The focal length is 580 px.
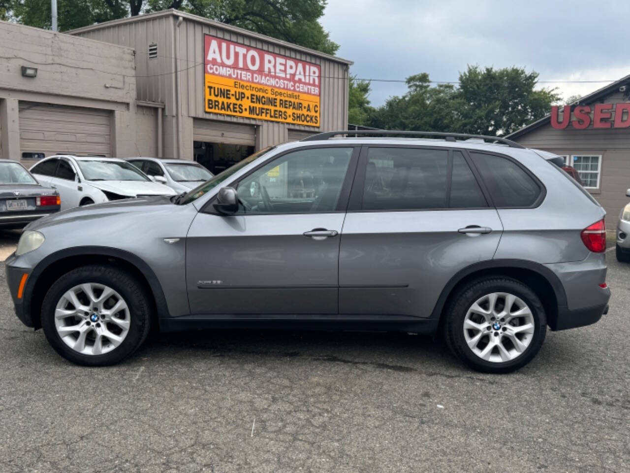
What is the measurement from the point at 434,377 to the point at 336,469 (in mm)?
1486

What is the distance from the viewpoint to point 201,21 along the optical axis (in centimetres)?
1688

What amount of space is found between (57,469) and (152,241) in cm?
169

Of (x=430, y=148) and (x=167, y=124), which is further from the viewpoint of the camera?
(x=167, y=124)

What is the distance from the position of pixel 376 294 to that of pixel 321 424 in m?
1.10

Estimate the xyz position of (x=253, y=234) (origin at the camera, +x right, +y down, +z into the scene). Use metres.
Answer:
(-0.43, -0.01, 4.11)

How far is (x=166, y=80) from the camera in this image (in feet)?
54.9

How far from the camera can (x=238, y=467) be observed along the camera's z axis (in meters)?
2.90

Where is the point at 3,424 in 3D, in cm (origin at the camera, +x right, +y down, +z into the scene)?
(-176, 106, 328)

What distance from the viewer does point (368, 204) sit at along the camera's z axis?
4.23 meters

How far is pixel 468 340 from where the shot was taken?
420 centimetres

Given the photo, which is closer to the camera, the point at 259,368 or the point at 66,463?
the point at 66,463

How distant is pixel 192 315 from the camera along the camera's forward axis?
419cm

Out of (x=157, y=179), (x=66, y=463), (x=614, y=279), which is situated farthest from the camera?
(x=157, y=179)

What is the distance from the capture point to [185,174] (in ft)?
43.7

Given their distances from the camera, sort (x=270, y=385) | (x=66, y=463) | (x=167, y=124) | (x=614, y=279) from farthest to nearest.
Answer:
1. (x=167, y=124)
2. (x=614, y=279)
3. (x=270, y=385)
4. (x=66, y=463)

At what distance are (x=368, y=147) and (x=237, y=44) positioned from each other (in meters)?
15.0

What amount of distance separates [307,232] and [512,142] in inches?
69.4

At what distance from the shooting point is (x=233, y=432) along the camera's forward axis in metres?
3.26

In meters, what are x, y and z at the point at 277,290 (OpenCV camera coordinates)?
(-0.26, 0.39, 4.13)

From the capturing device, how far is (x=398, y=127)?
55531 mm

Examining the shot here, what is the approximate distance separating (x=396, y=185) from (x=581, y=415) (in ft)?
6.35

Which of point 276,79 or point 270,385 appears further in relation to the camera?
point 276,79
